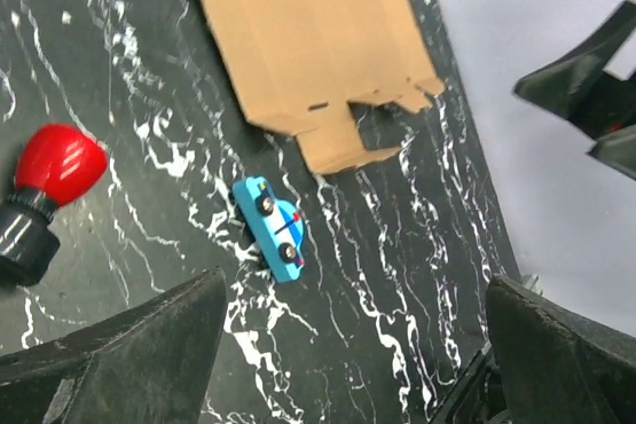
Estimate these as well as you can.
### Which way should the red knob be pushed to move it toward the nearest side edge of the photo, right or left?
left

### If the red knob slides left in the image, does the sideways gap between it and the toy car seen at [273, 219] get smaller?
no

